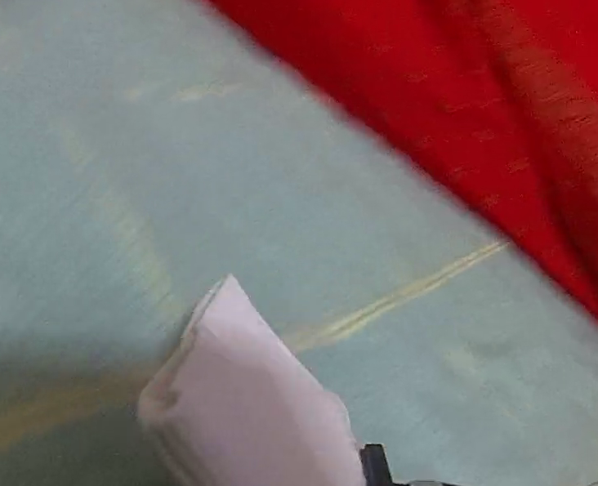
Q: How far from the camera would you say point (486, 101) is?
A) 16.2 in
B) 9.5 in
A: A)
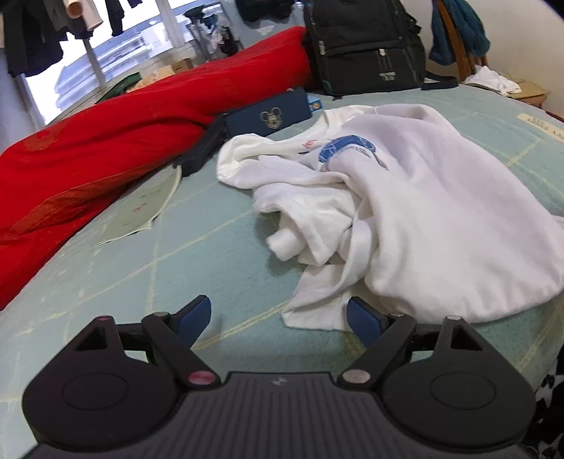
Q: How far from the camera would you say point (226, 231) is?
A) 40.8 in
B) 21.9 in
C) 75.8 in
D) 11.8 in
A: D)
